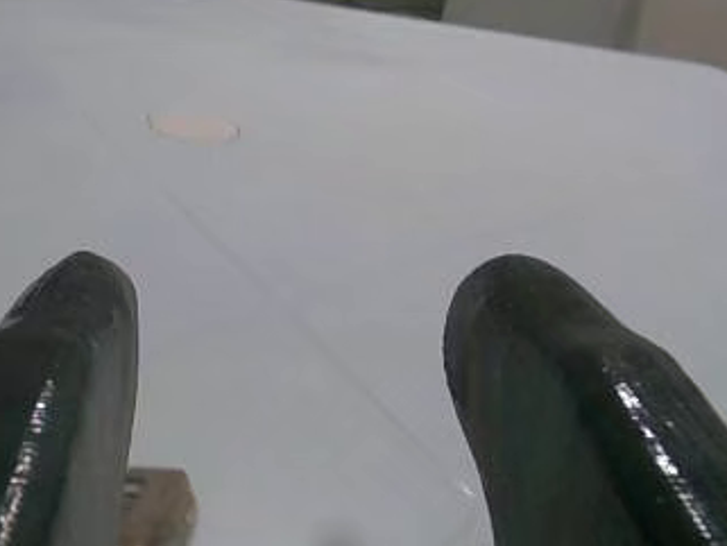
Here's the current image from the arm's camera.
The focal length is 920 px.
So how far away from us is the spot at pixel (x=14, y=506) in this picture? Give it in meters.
0.058
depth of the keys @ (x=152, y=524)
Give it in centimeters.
21.2
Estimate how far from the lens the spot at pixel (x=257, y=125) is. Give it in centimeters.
49.6
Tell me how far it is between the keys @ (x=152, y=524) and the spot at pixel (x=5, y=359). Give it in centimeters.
15.3
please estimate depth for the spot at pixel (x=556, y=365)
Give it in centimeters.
8.0
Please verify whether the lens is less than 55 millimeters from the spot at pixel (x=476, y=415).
no
